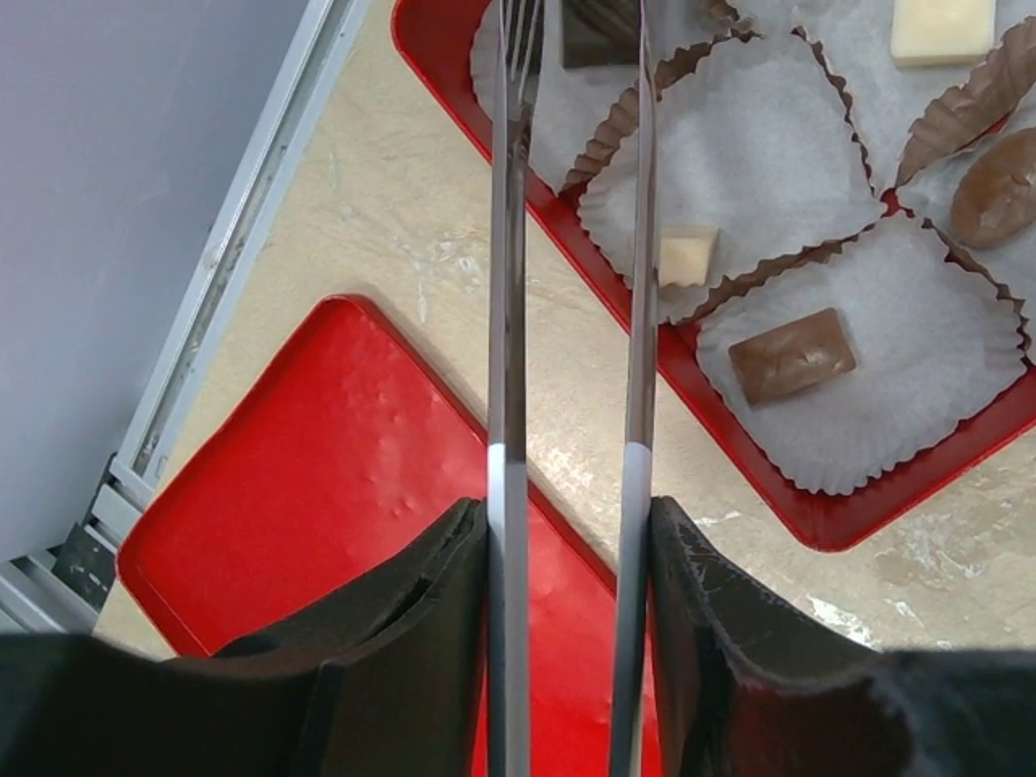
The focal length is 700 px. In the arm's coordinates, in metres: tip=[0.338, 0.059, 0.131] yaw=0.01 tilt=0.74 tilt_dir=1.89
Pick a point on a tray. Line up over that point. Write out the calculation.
Tray: pixel (832, 522)
Spot straight below the gripper: (668, 422)
Offset right in the image ≈ 0.058 m
Offset up in the image ≈ -0.022 m
Image right, in the arm's axes = (cos(yaw), sin(yaw)) = (cos(0.01), sin(0.01)) = (1.000, 0.010)
Image up, in the arm's axes = (-sin(yaw), cos(yaw)) = (-0.010, 1.000)
Move = offset right · image right + offset up · image up = 0.058 · (1.000, 0.010) + (-0.022) · (-0.010, 1.000) = (0.058, -0.021) m
Goal = tip + move = (0.338, 0.059) + (0.058, -0.021) = (0.396, 0.038) m
Length of the move = √(0.058² + (-0.021)²) = 0.062 m
Lined up before moving (within 0.02 m)? 0.062 ≥ 0.02, so no
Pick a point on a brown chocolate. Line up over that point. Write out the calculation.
Brown chocolate: pixel (800, 355)
Spot straight below the gripper: (668, 422)
Offset right in the image ≈ 0.046 m
Offset up in the image ≈ 0.028 m
Image right, in the arm's axes = (cos(yaw), sin(yaw)) = (cos(0.01), sin(0.01)) = (1.000, 0.010)
Image up, in the arm's axes = (-sin(yaw), cos(yaw)) = (-0.010, 1.000)
Move = offset right · image right + offset up · image up = 0.046 · (1.000, 0.010) + 0.028 · (-0.010, 1.000) = (0.046, 0.028) m
Goal = tip + move = (0.338, 0.059) + (0.046, 0.028) = (0.384, 0.087) m
Length of the move = √(0.046² + 0.028²) = 0.054 m
Lined up before moving (within 0.02 m)? 0.054 ≥ 0.02, so no
